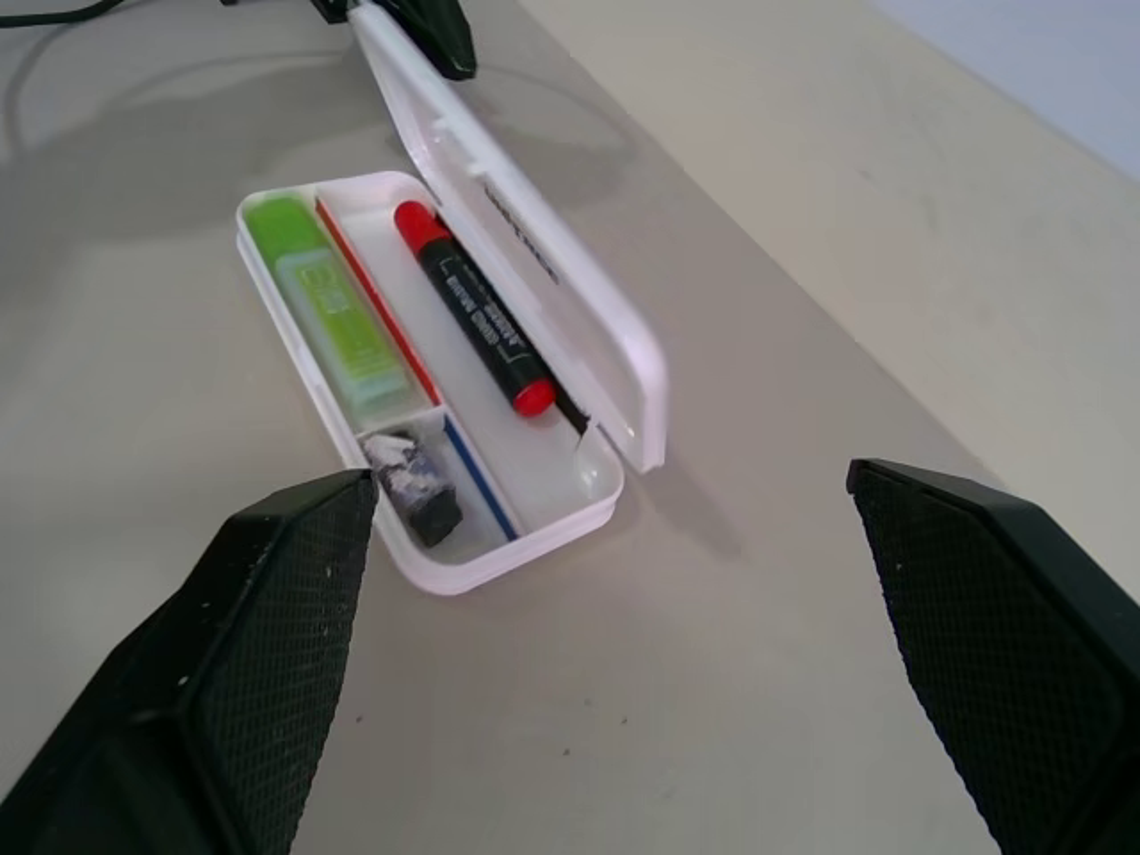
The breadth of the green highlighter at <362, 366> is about 0.024 m.
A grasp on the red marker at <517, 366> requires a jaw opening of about 0.017 m.
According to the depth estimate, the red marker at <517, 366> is 0.256 m from the camera.
